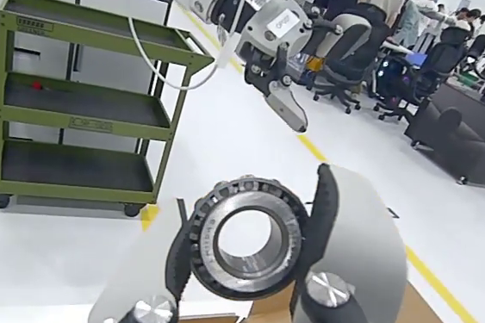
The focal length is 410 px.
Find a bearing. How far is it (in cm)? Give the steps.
Position in the image: (246, 279)
Edges: (233, 300), (257, 178)
Size in pixels = √((257 - 233)² + (300 - 178)²) = 124 px
Real size ≈ 3.6 cm
Distance = focal length × real size / size in pixels = 410 × 3.6 / 124 = 11.9 cm
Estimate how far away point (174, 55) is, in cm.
136.7
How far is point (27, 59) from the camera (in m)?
1.60
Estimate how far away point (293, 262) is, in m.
0.12
